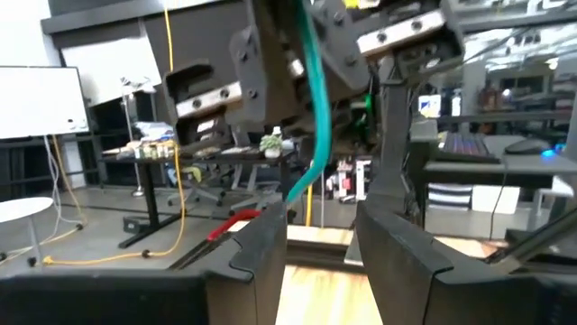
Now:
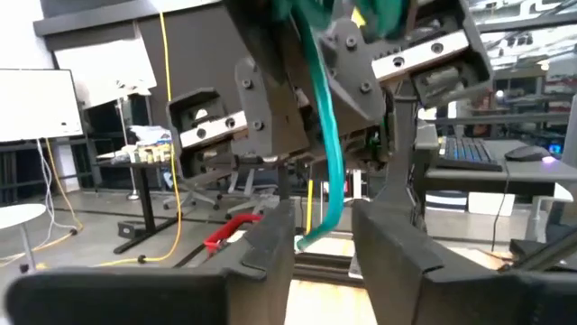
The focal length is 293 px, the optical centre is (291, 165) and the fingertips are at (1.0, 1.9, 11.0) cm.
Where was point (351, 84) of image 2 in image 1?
[338, 55]
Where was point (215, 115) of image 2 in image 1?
[211, 87]
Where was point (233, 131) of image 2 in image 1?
[228, 102]
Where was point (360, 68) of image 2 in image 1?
[346, 41]
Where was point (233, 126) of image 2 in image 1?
[227, 97]
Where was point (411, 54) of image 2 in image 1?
[393, 31]
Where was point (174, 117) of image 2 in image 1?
[170, 89]
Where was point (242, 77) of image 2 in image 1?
[237, 48]
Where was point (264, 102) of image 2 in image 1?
[258, 71]
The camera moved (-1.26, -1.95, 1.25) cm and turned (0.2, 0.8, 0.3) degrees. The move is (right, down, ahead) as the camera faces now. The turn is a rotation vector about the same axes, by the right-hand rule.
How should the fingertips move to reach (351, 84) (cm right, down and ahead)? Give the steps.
Match in image 1: (338, 55)
Lens distortion: small
With the camera's turn undone = (338, 55) rotated by (-0.2, -0.8, -0.3) degrees = (333, 56)
Parallax in y = 56 - 84 = -28 px
Pixels from centre = 56 - 165 = -109 px
Depth = (focal length × move down - pixels from centre × move ahead) / parallax = (293 × (-1.95) - (-109) × 1.25) / (-28) = (-571.35 - (-136.25)) / (-28) = -435.1 / (-28) = 15.5 cm
Right of the camera = (x - centre x) × depth / focal length = (351 - 291) × 15.5 / 293 = 3.2 cm
Down from the camera = (y - centre y) × depth / focal length = (84 - 165) × 15.5 / 293 = -4.3 cm
From the fingertips = (right, down, depth) - fingertips = (3.2, -4.3, 15.5) - (1.0, 1.9, 11.0) = (2.2, -6.2, 4.5) cm
Would the fingertips close on that exact spot? no
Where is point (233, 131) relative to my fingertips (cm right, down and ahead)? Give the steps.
Match in image 1: (228, 102)
Lens distortion: small
With the camera's turn undone = (228, 102) rotated by (-0.2, -0.8, -0.3) degrees = (223, 103)
Parallax in y = 103 - 131 = -28 px
Pixels from centre = 103 - 165 = -62 px
Depth = (focal length × move down - pixels from centre × move ahead) / parallax = (293 × (-1.95) - (-62) × 1.25) / (-28) = (-571.35 - (-77.5)) / (-28) = -493.85 / (-28) = 17.6 cm
Right of the camera = (x - centre x) × depth / focal length = (233 - 291) × 17.6 / 293 = -3.5 cm
Down from the camera = (y - centre y) × depth / focal length = (131 - 165) × 17.6 / 293 = -2.0 cm
From the fingertips = (right, down, depth) - fingertips = (-3.5, -2.0, 17.6) - (1.0, 1.9, 11.0) = (-4.5, -3.9, 6.6) cm
Would the fingertips close on that exact spot? no
